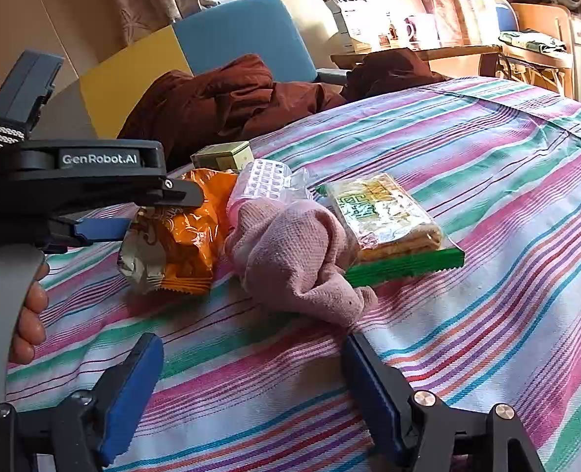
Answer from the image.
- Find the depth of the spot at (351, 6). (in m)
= 0.924
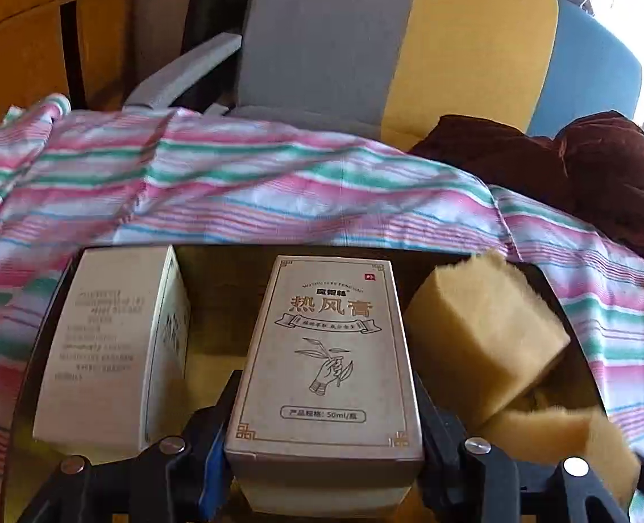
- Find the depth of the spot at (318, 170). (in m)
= 0.294
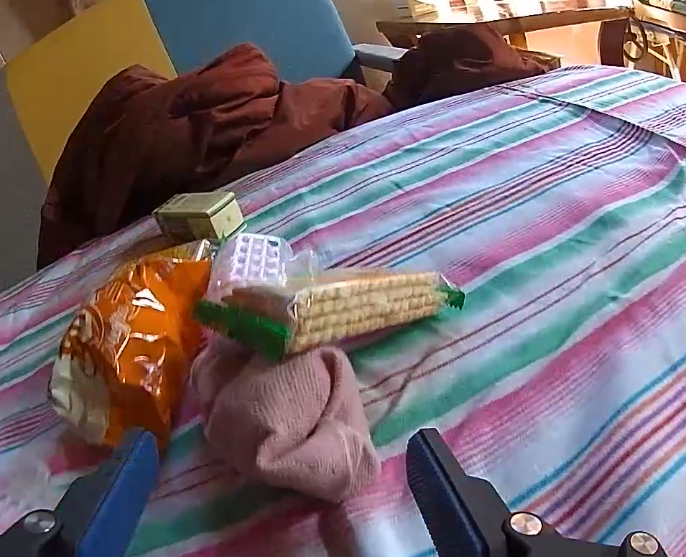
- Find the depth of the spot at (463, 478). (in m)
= 0.087
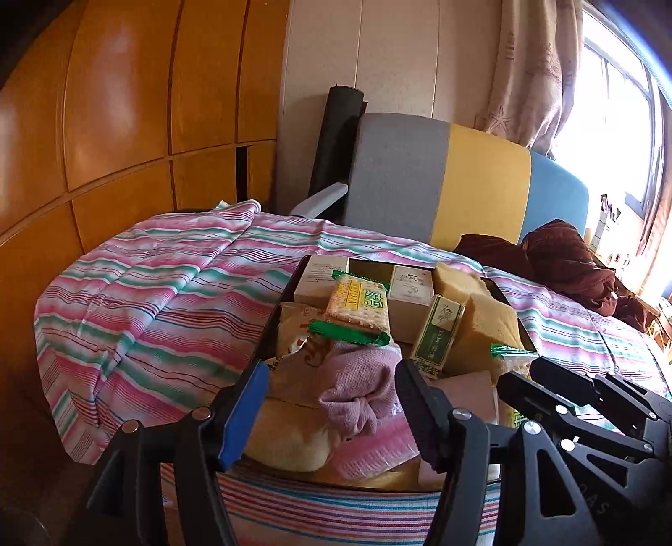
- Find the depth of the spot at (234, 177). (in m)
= 1.021
